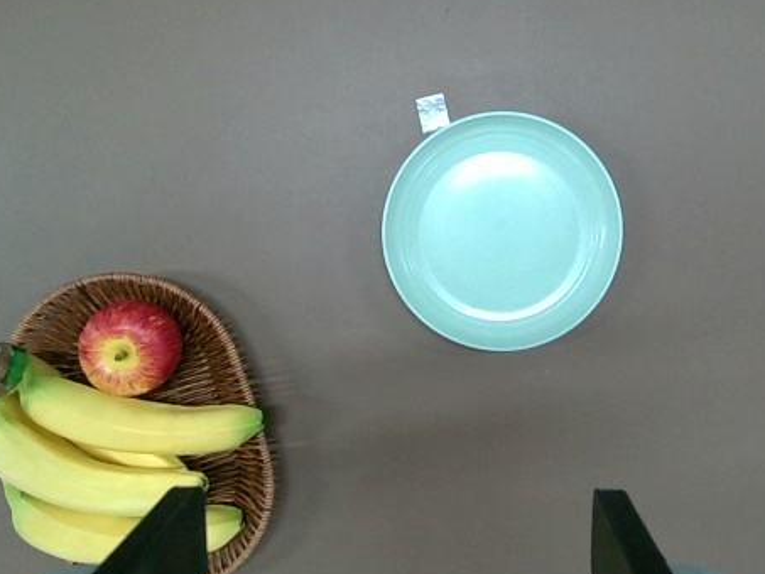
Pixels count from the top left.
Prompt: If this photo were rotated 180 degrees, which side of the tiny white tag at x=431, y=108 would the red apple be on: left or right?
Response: right

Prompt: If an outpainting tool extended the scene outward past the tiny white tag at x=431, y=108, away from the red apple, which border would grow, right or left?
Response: right

